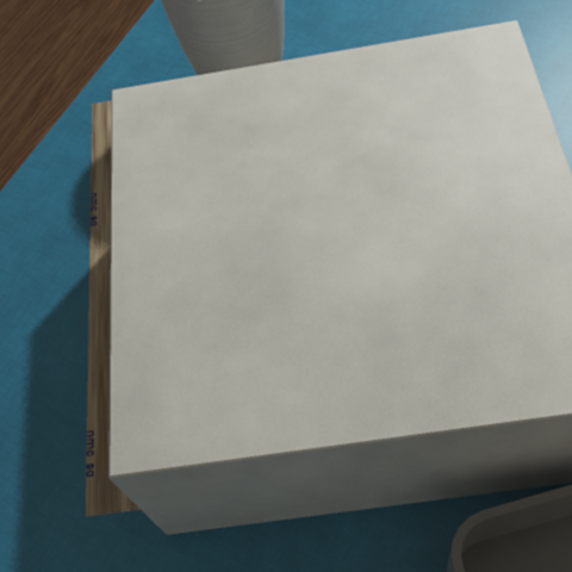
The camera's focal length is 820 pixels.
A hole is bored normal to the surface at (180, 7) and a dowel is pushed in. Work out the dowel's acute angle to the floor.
1°.
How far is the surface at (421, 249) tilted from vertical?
90°.
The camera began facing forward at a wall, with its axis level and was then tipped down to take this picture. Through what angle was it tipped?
59°.
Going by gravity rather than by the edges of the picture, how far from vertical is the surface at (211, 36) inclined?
4°.
